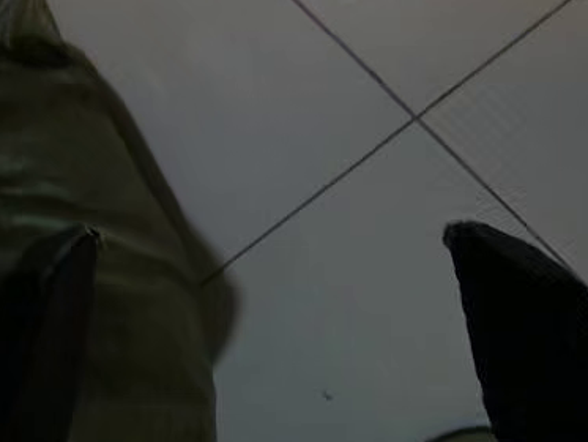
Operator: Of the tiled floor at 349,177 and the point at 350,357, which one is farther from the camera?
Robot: the point at 350,357
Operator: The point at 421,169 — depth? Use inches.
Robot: 26.1 inches
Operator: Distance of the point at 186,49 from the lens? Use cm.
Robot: 57.4 centimeters
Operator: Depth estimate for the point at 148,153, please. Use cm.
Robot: 64.3 centimeters
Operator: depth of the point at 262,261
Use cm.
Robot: 74.0 centimeters
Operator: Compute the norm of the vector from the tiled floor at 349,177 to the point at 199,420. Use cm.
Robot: 27.8 centimeters
